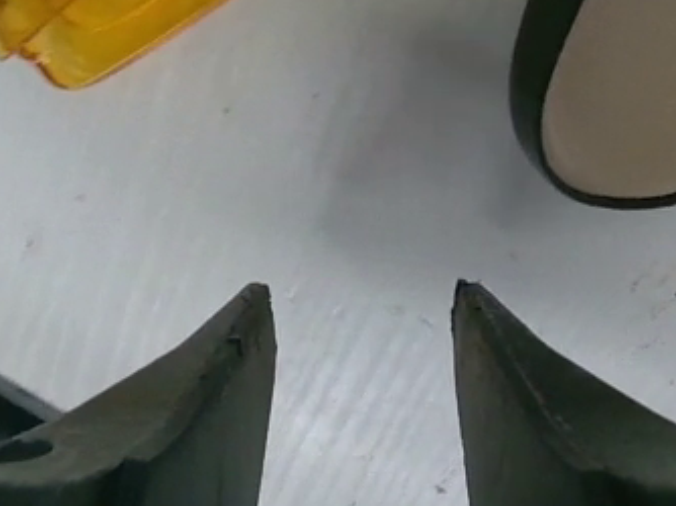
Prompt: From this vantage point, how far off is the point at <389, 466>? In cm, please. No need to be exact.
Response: That's 19cm.

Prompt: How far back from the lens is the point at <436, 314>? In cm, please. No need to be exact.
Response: Maybe 17cm.

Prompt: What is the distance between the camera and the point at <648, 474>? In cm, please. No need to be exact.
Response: Depth: 6cm.

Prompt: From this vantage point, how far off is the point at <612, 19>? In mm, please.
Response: Looks like 99mm.

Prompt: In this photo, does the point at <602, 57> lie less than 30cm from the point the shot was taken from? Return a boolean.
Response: True

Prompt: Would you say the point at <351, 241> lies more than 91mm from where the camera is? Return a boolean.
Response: True

